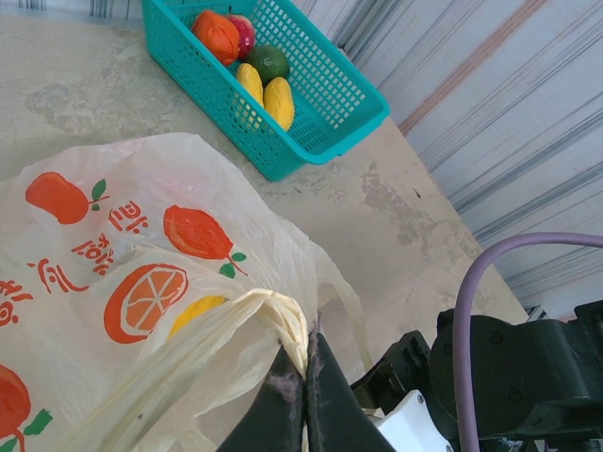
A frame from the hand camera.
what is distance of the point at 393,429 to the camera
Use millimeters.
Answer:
242 mm
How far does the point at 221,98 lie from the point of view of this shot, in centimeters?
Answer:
48.1 cm
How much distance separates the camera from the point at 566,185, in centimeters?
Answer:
65.7 cm
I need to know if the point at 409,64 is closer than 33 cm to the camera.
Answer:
nope
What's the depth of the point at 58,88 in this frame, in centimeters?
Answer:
43.7 cm
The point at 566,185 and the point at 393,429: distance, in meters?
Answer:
0.627 m
